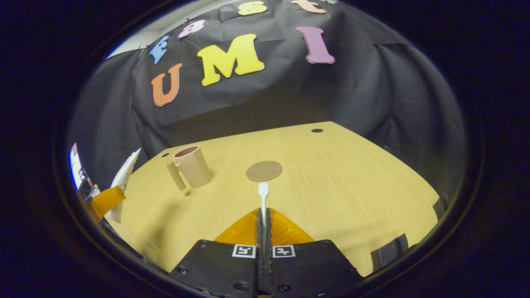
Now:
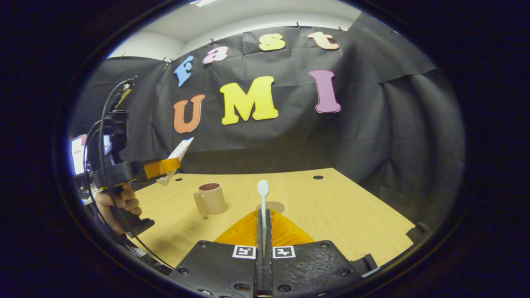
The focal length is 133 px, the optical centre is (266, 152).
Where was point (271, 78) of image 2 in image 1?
[253, 35]
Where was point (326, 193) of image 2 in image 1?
[330, 147]
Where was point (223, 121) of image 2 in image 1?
[204, 83]
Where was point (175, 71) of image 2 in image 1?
[151, 52]
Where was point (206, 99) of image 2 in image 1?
[183, 67]
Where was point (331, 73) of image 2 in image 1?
[320, 30]
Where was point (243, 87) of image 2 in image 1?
[222, 47]
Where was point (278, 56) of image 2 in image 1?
[260, 17]
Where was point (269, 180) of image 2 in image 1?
[261, 138]
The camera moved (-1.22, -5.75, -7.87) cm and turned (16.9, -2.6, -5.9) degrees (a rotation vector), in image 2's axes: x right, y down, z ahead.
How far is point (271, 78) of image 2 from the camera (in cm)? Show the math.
In image 1: (253, 35)
Lens distortion: too large to triangulate
Depth by eye: about 70.7 cm
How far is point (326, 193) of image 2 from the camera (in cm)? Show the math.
In image 1: (330, 147)
Lens distortion: too large to triangulate
Depth by eye: about 43.0 cm
